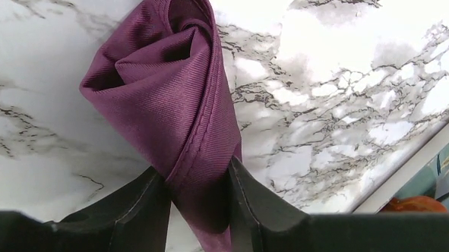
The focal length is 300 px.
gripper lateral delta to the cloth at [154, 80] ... left: 1.3 cm
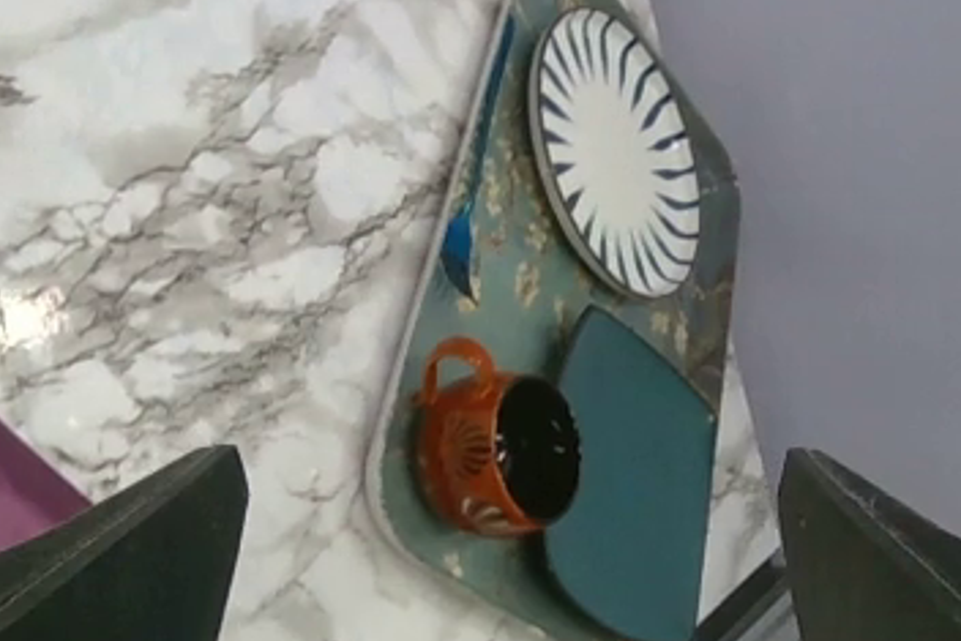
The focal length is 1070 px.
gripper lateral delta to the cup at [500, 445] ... left: 1.8 cm
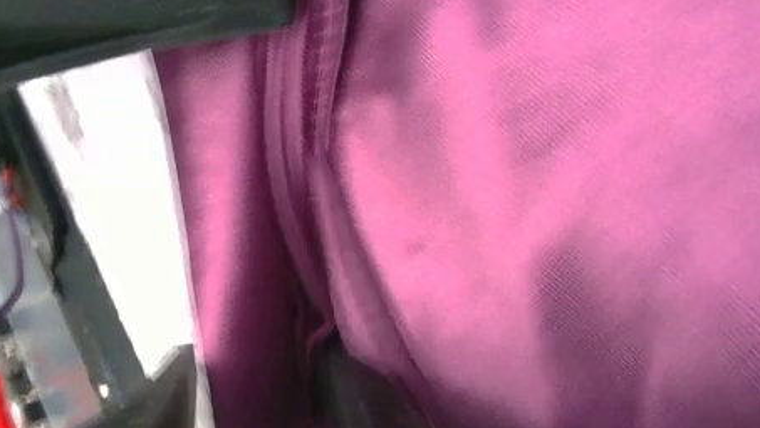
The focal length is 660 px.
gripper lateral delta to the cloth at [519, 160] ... right: 3.8 cm
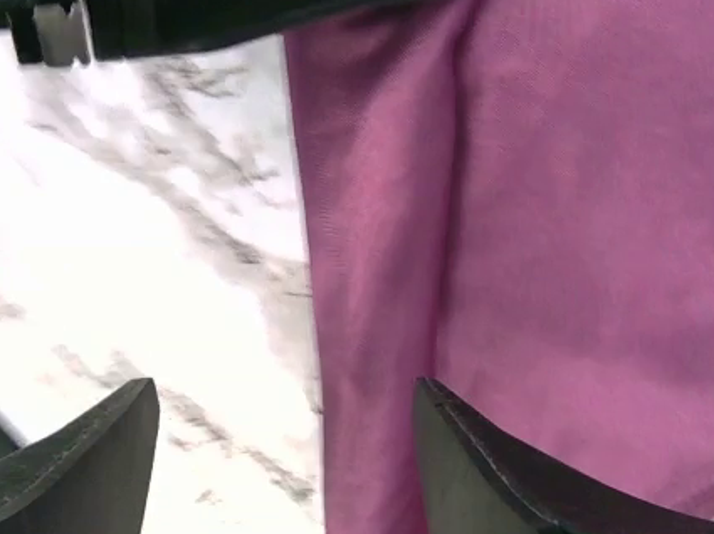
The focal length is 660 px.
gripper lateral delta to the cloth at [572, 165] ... right: 7.4 cm
